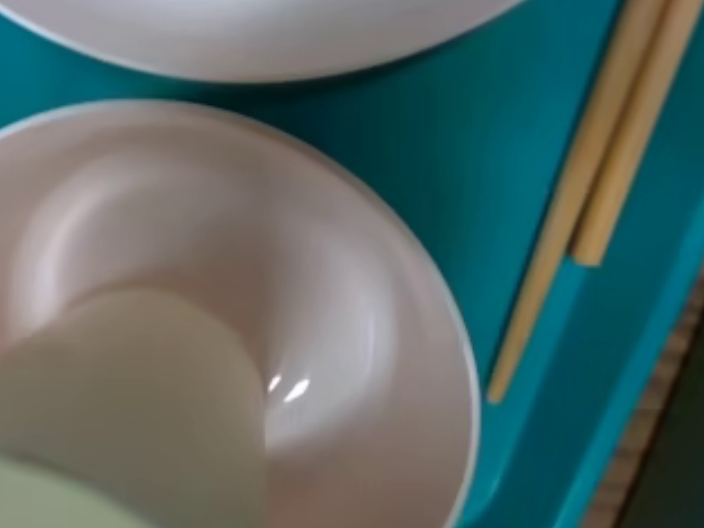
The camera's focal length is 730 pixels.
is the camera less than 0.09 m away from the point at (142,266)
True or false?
false
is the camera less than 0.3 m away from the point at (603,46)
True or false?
true
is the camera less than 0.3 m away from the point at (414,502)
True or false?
true
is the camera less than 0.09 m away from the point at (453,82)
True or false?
false
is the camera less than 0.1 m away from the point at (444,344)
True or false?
false
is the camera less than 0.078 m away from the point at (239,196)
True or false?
false
